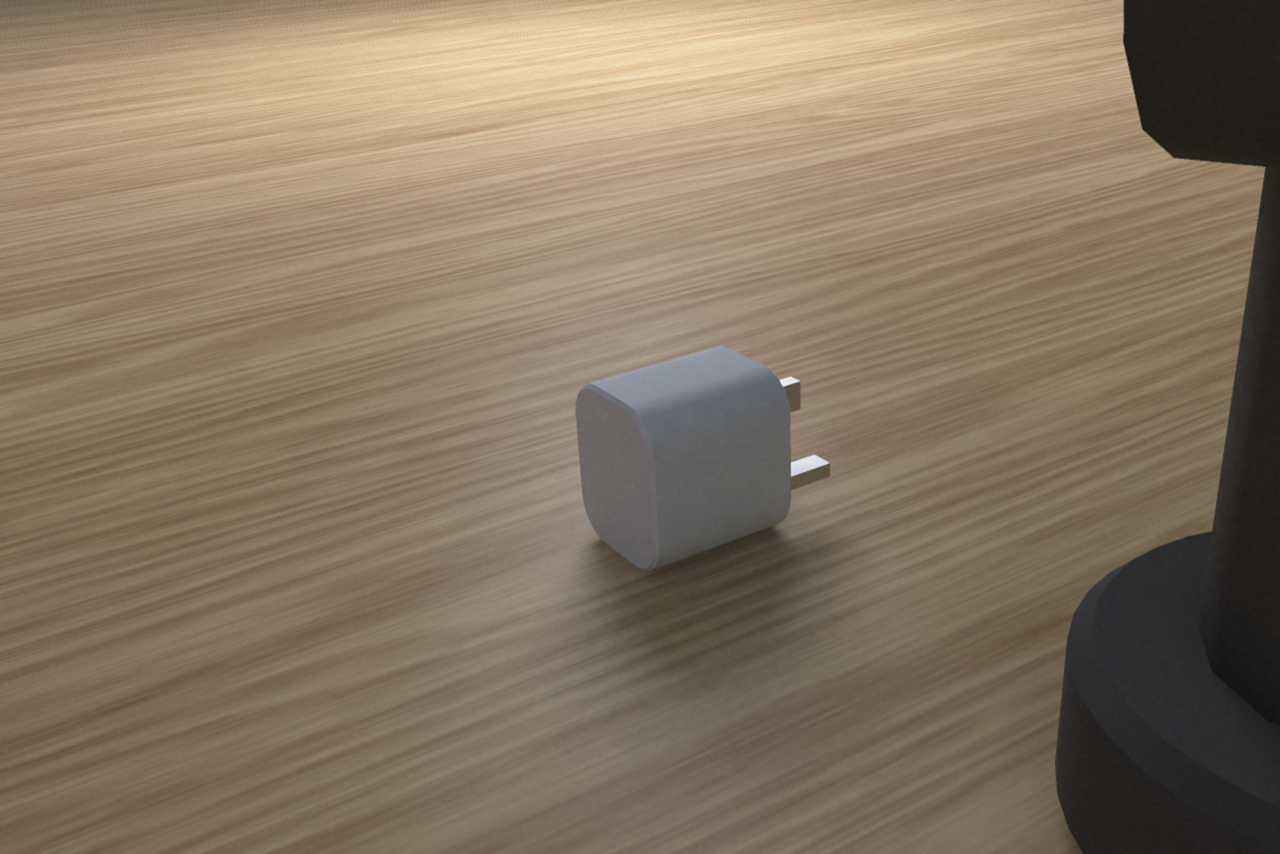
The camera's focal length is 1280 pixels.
The charger located at (688, 455) lies at roughly thirty centimetres from the camera.
Comparing point (918, 265) and point (1046, 689), the more distant object is point (918, 265).
Point (415, 260) is at a depth of fifty-seven centimetres.
Straight-line distance, the charger located at (688, 455) to point (918, 265): twenty-six centimetres.
Of the pair point (558, 847) and point (1200, 25), the one farther out is point (558, 847).
